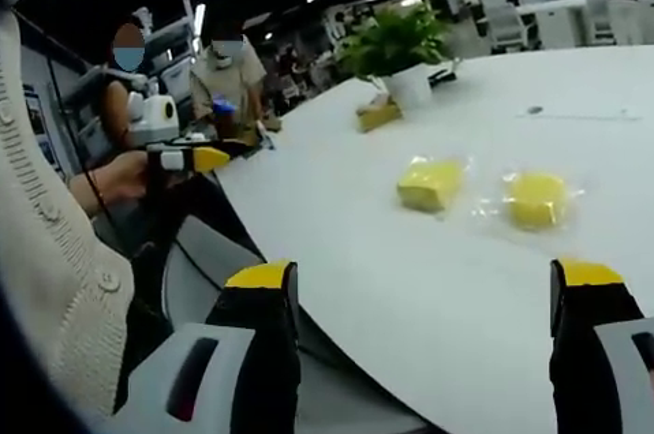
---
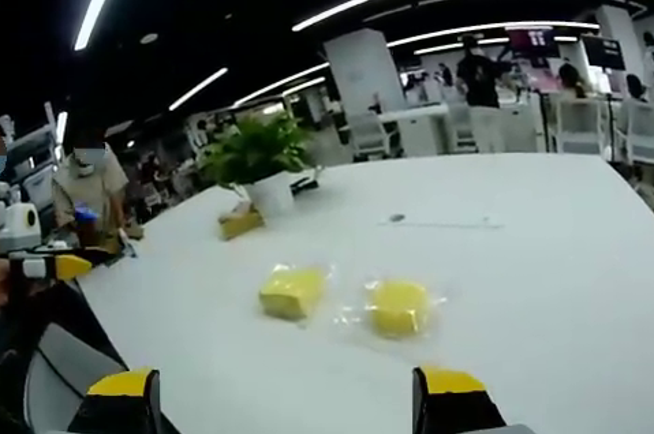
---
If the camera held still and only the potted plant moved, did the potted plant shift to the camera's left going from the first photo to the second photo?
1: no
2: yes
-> 2: yes
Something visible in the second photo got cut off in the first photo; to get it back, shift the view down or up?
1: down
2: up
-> 2: up
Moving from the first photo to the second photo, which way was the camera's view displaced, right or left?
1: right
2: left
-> 1: right
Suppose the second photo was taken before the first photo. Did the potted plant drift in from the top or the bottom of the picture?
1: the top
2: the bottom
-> 2: the bottom
